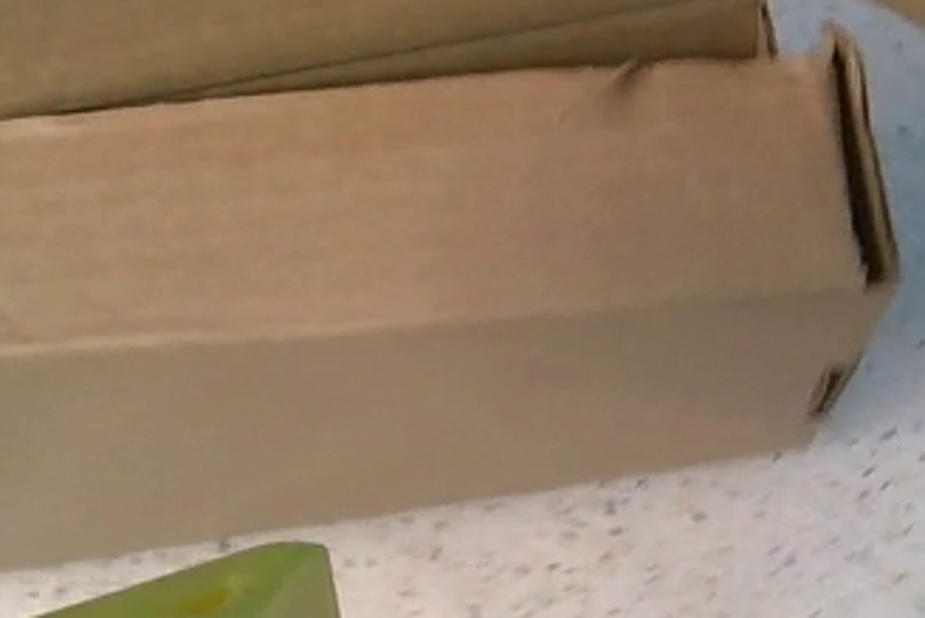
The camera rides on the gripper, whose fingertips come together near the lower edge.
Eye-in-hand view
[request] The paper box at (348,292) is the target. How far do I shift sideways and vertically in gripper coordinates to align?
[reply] 52 mm left, then 31 mm down.
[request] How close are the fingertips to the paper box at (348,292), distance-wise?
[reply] 116 mm.
